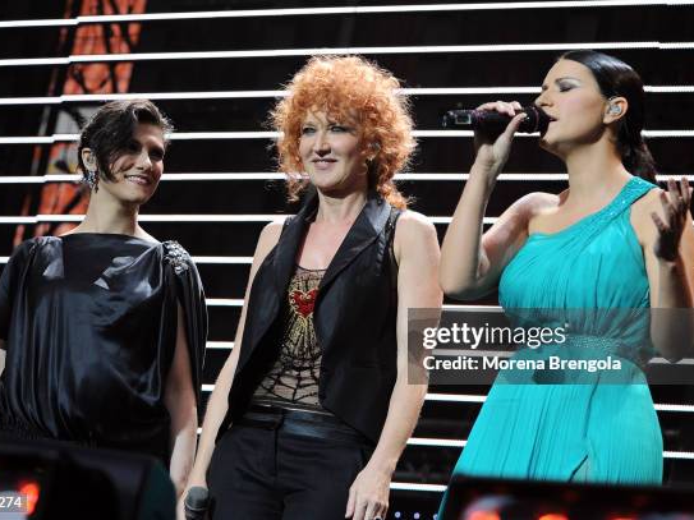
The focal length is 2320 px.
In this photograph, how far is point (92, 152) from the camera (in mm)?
5861

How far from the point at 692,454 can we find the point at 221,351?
1835mm

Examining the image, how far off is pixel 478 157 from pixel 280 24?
13.6 feet

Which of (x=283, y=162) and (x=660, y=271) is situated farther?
(x=283, y=162)

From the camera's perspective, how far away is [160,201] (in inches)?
346

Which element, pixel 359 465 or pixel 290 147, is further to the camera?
pixel 290 147

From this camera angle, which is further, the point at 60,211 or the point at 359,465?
the point at 60,211

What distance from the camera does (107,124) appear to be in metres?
5.81

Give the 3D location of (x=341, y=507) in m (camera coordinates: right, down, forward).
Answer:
(-0.01, 0.49, 4.58)

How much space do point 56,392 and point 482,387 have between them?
2702mm

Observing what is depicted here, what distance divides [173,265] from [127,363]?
0.37 meters

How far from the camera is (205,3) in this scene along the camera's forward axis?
8.94m

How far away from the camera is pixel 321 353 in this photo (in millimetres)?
4847

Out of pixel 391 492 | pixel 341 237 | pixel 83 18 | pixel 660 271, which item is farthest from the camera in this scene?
pixel 83 18

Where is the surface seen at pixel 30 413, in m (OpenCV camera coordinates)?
(-0.75, 0.36, 5.45)

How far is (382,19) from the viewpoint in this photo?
845 cm

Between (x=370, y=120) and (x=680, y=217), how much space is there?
1.47 m

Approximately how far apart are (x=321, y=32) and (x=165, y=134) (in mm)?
2551

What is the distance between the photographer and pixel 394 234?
5.09m

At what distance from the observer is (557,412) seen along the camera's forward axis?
433 cm

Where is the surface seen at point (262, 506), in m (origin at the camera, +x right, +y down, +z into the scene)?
(-0.17, 0.49, 4.62)

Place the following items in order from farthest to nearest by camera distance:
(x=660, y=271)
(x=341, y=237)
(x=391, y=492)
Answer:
(x=391, y=492)
(x=341, y=237)
(x=660, y=271)

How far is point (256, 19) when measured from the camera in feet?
28.7
